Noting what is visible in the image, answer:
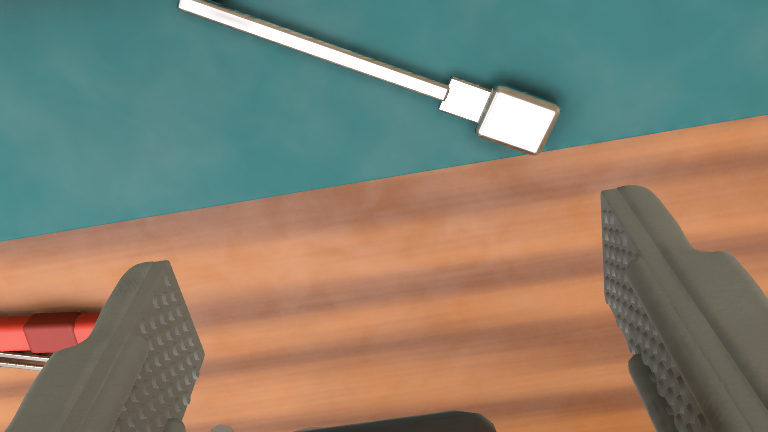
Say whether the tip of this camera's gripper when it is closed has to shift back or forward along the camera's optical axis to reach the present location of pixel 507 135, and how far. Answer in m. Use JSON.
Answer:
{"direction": "forward", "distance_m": 0.173}

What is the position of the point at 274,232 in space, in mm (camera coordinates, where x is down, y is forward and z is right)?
(9, 375, -59)

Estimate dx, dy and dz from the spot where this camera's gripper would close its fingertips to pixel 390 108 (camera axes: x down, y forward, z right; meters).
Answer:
(-0.066, 0.177, 0.002)

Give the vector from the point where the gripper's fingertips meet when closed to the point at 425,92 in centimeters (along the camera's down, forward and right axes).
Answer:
(-7.2, 16.8, 1.8)

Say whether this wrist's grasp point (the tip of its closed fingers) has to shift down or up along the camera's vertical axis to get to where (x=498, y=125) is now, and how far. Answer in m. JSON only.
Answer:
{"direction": "up", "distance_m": 0.057}

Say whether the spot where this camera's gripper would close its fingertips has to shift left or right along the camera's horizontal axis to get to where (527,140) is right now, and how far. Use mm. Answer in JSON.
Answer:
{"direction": "right", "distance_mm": 67}

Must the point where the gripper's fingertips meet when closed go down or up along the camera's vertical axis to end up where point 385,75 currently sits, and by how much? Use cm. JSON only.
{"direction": "up", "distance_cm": 7.9}

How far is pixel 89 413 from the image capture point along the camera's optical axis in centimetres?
11.3

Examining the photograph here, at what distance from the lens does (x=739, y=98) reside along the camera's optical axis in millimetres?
333

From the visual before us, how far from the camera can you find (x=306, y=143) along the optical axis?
34.4cm

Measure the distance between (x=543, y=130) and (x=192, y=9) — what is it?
0.170 metres

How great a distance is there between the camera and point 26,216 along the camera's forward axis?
0.363m

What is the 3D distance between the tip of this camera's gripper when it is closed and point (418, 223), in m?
0.215

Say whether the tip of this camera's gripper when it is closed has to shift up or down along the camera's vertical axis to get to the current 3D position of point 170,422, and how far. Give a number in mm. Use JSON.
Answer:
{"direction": "down", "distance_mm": 28}

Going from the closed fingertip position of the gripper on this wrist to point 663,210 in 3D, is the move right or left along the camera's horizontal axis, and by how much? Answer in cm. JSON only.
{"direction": "right", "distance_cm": 5.3}

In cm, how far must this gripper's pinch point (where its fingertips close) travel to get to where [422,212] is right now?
21.3

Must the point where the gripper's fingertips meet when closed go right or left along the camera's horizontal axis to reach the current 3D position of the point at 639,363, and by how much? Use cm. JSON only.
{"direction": "right", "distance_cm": 4.7}

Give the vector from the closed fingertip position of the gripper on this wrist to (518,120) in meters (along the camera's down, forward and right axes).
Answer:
(-0.059, 0.170, 0.062)
